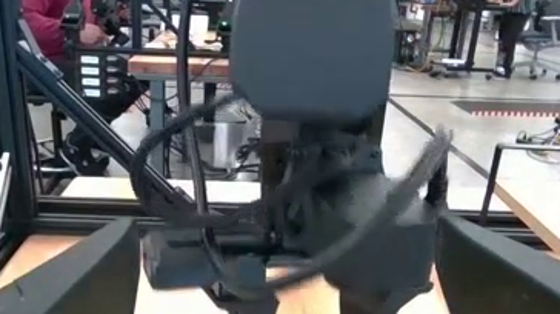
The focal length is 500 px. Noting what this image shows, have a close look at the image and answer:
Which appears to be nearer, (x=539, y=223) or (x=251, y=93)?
(x=251, y=93)

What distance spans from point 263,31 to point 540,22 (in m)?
5.269

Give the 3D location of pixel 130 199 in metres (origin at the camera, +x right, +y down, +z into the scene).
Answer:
(-0.217, 0.061, 0.702)

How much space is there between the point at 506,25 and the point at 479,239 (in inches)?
206.78

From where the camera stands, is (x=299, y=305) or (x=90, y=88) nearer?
(x=299, y=305)

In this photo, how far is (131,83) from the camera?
90.28 inches

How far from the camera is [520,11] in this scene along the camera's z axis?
465.7cm

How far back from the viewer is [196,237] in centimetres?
23.7

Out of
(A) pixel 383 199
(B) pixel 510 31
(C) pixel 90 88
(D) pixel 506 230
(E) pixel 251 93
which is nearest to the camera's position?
(E) pixel 251 93

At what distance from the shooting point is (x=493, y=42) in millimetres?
5049

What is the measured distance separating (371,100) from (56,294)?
0.135 metres

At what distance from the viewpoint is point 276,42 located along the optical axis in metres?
0.179

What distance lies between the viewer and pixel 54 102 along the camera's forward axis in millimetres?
603

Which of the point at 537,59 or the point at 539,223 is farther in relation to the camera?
the point at 537,59

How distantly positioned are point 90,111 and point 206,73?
150.0cm

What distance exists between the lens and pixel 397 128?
3.766 m

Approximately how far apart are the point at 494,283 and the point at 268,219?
17.1 centimetres

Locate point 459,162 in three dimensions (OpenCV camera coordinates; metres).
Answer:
(1.124, 0.034, 3.262)

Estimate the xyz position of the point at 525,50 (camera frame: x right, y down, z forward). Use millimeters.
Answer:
(2366, -1039, 5037)

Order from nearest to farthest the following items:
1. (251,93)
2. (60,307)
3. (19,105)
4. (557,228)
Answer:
1. (60,307)
2. (251,93)
3. (557,228)
4. (19,105)

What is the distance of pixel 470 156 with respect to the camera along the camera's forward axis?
10.855 ft

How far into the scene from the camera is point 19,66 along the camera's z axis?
1.861 ft

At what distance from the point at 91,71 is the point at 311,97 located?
2.164 meters
